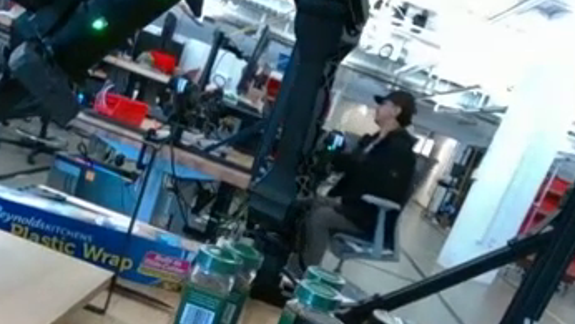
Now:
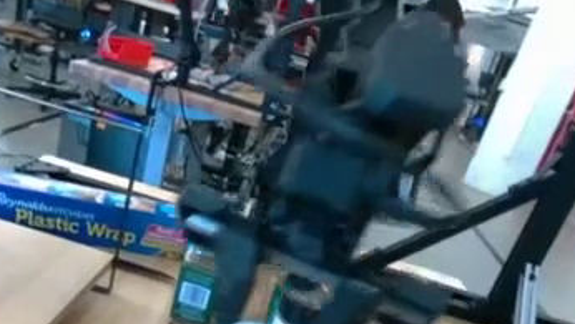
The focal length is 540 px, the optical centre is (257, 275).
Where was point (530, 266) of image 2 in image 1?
[529, 322]
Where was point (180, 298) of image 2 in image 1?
[181, 321]
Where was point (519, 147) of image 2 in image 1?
[490, 233]
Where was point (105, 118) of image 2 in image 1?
[95, 170]
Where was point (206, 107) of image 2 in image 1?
[196, 166]
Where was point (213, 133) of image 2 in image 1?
[199, 196]
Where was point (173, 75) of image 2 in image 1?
[166, 133]
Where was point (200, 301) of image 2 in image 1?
out of view
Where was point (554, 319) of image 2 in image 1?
out of view
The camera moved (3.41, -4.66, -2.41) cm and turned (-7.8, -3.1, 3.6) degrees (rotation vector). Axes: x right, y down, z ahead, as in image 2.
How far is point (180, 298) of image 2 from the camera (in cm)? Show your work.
In image 1: (181, 321)
Lens distortion: small
Corrected for the turn = (181, 321) rotated by (7.8, 3.1, -3.6) degrees = (212, 251)
Disparity in y = 251 - 298 = -47 px
Pixels from centre = 251 - 275 = -24 px
Depth = (focal length × move down - pixels from centre × move ahead) / disparity = (540 × (-4.66) - (-24) × (-2.41)) / (-47) = (-2516.4 - 57.84) / (-47) = -2574.24 / (-47) = 54.8 cm
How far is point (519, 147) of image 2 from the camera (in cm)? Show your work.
In image 1: (490, 233)
Lens distortion: small
Corrected for the turn = (490, 233) rotated by (7.8, 3.1, -3.6) degrees = (526, 139)
Disparity in y = 139 - 147 = -8 px, too small to triangulate
Depth by eye ≈ 416.3 cm
